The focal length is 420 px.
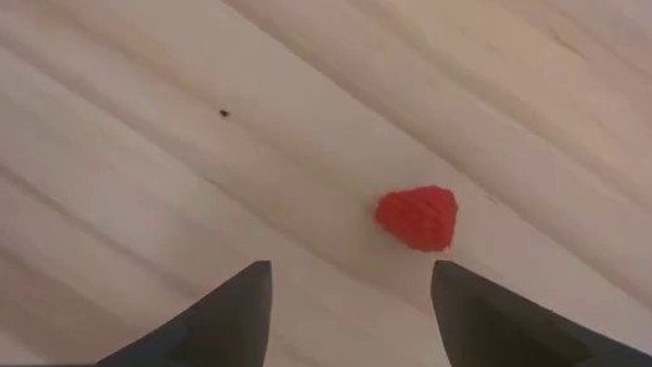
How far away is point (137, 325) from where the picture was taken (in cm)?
15.0

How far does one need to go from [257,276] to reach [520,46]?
0.132 metres

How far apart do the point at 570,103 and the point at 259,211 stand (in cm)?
12.4

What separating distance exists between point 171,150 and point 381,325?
102 mm

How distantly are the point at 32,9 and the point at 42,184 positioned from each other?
6.2 centimetres

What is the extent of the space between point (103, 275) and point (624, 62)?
0.696 ft

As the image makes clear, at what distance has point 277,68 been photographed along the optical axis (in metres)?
0.153

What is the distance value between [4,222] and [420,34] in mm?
167

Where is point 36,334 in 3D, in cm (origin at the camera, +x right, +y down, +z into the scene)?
(-10.7, 5.6, 14.8)

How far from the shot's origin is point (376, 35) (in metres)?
0.156

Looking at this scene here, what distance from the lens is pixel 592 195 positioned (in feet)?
0.528

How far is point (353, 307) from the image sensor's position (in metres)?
0.155

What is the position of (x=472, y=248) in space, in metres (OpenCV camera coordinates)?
(0.056, 0.025, 0.158)

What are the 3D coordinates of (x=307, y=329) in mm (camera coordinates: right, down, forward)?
(-7, 55, 154)

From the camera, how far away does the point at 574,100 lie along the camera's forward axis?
16.1 centimetres

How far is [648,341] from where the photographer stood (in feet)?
0.531

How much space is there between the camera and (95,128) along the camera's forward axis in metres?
0.149

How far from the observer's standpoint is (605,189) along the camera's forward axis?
16.1 centimetres
